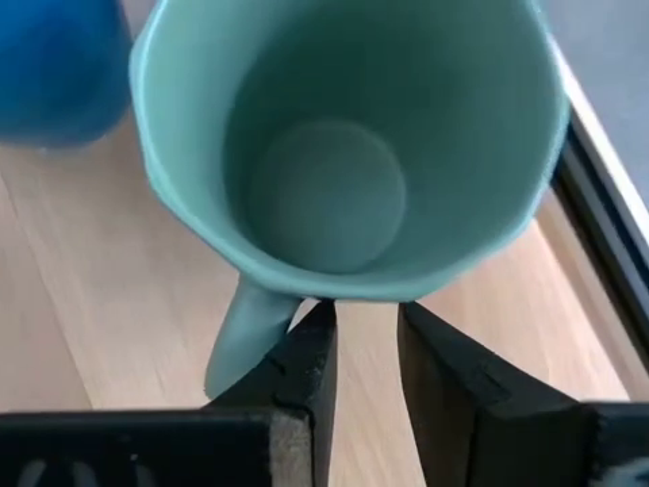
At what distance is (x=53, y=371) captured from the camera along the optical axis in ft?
0.689

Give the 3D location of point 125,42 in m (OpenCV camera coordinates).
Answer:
(-0.073, -0.074, 0.161)

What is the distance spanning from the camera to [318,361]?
72mm

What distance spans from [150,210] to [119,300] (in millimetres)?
38

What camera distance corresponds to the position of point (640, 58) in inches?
46.99

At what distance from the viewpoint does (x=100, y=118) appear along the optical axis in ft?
0.553

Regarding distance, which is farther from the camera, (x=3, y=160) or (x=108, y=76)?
(x=3, y=160)

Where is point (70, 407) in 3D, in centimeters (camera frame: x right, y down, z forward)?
(-12.0, 7.8, 20.8)

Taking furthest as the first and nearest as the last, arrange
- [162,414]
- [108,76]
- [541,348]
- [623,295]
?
1. [623,295]
2. [541,348]
3. [108,76]
4. [162,414]

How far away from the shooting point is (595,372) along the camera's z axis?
0.178 metres

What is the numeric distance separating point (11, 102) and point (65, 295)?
7.7 centimetres

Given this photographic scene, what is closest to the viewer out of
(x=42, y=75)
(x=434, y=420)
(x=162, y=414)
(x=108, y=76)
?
(x=162, y=414)

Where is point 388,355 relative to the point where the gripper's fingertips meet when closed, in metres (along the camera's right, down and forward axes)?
(0.014, 0.026, 0.065)

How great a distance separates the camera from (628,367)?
21.6 centimetres

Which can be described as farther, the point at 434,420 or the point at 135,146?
the point at 135,146

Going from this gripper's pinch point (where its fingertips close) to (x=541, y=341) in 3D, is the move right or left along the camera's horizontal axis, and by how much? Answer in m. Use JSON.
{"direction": "right", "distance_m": 0.078}

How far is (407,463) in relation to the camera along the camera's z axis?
0.169 m

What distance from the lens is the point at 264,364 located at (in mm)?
72

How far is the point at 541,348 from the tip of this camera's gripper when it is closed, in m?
0.107

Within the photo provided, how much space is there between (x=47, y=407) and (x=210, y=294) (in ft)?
0.354

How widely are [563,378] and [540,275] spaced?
43 millimetres

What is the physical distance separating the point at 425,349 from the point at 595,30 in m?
1.465

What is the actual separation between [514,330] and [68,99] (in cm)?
18.5

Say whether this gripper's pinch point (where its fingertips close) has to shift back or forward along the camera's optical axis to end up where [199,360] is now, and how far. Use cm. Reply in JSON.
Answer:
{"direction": "forward", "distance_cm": 6.2}

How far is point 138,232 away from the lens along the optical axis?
17.8 cm

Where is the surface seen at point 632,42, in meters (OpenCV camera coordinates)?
(0.858, -0.561, 1.199)

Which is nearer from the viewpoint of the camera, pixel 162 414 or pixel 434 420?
pixel 162 414
